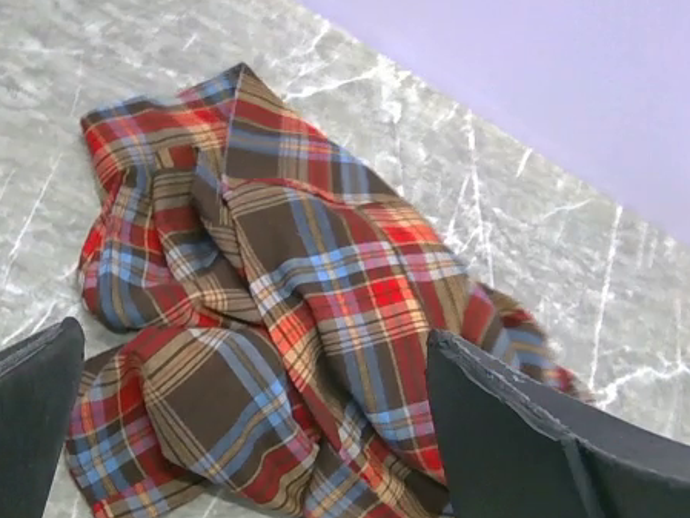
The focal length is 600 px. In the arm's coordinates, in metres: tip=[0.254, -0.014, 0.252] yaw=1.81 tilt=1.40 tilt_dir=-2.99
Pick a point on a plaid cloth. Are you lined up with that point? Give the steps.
Plaid cloth: pixel (283, 288)
Where the gripper would land, going straight down: (75, 477)
Offset right in the picture ≈ 0.102 m
Offset up in the picture ≈ 0.117 m
Picture right, in the arm's axes = (cos(yaw), sin(yaw)) = (cos(1.81), sin(1.81)) = (-0.237, 0.972)
Picture up, in the arm's axes = (-sin(yaw), cos(yaw)) = (-0.972, -0.237)
Move = offset right · picture right + offset up · picture up = 0.102 · (-0.237, 0.972) + 0.117 · (-0.972, -0.237) = (-0.138, 0.071) m
New position = tip + move = (0.254, -0.014) + (-0.138, 0.071) = (0.116, 0.057) m
Length of the move = √((-0.138)² + 0.071²) = 0.155 m
Lined up (within 0.02 m)? 0.155 ≥ 0.02, so no
